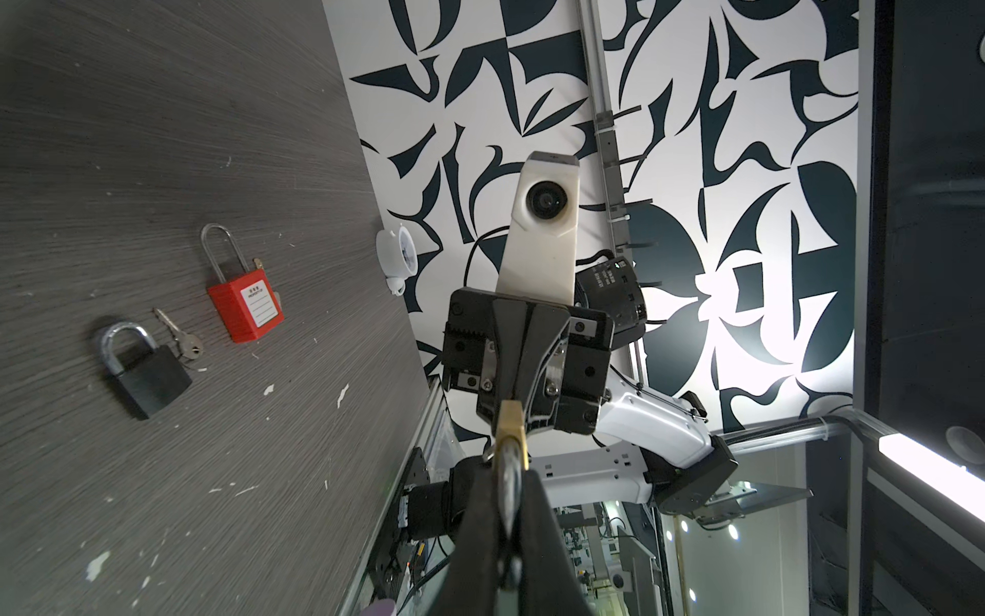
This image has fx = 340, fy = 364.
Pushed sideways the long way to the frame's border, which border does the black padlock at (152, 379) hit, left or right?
right

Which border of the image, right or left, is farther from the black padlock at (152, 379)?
right

